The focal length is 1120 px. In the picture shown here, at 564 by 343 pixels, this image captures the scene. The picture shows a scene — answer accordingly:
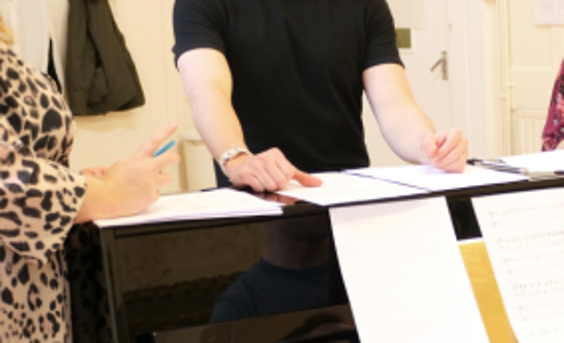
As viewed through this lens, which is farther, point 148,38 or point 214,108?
point 148,38

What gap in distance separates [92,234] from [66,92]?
185 inches

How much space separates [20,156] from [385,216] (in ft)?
1.97

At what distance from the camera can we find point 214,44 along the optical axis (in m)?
2.34

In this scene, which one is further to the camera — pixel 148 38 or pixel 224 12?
pixel 148 38

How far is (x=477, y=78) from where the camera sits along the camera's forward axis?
18.1 ft

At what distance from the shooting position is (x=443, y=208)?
1892mm

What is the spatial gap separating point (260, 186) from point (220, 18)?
0.54 metres

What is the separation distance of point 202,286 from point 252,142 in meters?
0.73

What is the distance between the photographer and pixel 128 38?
663cm

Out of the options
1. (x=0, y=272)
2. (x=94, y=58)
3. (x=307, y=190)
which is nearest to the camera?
(x=0, y=272)

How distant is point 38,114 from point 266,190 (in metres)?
0.44

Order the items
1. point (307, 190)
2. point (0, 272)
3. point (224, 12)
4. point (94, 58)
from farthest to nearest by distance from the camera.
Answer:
1. point (94, 58)
2. point (224, 12)
3. point (307, 190)
4. point (0, 272)

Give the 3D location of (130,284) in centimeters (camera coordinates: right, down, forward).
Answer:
(-23, 17, 170)

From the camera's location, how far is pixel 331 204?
1.81 metres

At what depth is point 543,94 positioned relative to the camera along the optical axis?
5.29m

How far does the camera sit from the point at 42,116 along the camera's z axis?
1.73 metres

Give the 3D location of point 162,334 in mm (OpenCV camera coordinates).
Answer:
(-180, 245, 1699)

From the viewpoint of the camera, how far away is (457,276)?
185 cm

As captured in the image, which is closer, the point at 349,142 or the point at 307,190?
the point at 307,190

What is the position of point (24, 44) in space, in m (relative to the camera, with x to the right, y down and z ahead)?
(-1.39, -0.68, 6.15)

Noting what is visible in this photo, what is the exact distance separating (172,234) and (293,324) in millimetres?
243

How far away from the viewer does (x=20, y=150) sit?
5.35 ft
